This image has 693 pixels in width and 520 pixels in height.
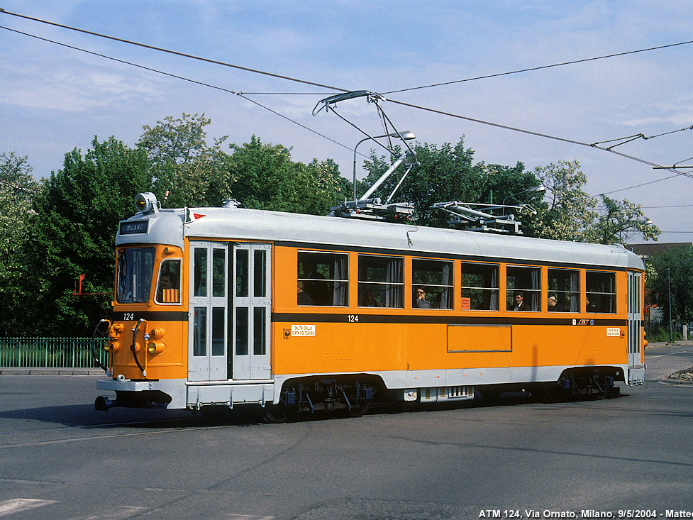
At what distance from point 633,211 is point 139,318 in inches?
2048

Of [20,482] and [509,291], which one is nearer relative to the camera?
[20,482]

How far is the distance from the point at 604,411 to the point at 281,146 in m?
45.1

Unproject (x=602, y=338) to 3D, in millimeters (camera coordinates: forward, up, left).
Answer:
(17279, -1659, -5397)

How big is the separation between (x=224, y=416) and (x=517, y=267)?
6.30 m

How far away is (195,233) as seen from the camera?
1202 centimetres

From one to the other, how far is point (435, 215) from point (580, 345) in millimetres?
29669

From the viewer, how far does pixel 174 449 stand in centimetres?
983

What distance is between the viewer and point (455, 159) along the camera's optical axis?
154ft

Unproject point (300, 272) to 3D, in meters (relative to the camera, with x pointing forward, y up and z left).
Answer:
(12.88, -0.20, 0.72)

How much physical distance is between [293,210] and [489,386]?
31.0 meters

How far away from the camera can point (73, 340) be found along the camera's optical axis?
29.4 m

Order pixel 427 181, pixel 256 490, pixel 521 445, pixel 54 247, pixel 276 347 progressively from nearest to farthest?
pixel 256 490
pixel 521 445
pixel 276 347
pixel 54 247
pixel 427 181

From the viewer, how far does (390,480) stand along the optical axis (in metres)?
7.89

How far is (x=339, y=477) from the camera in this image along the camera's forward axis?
805 cm

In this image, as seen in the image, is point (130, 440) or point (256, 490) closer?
point (256, 490)

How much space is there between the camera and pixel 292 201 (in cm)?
4925

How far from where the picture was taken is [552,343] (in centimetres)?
1631

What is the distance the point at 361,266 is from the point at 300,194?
39.4 metres

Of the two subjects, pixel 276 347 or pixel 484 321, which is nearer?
pixel 276 347

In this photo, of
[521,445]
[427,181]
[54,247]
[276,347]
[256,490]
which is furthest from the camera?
[427,181]

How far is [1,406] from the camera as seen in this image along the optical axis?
15.2 meters

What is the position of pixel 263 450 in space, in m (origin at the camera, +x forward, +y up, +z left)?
(9.85, -2.28, 1.00)
